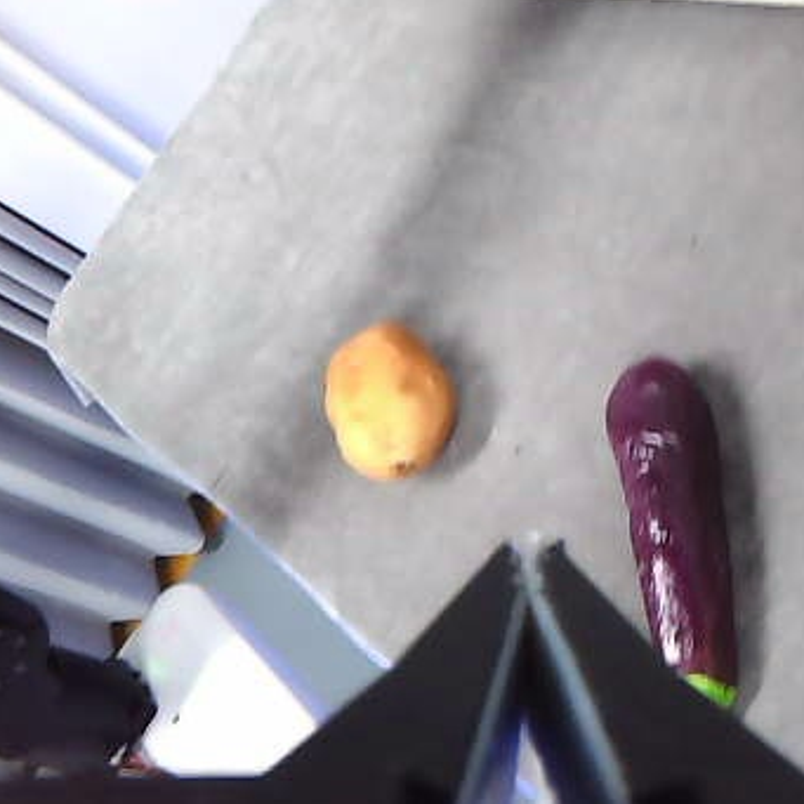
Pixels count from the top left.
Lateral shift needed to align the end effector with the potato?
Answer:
Left: 7.2 cm
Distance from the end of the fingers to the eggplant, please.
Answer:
Approximately 29.7 cm
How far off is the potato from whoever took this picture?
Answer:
Approximately 52.3 cm
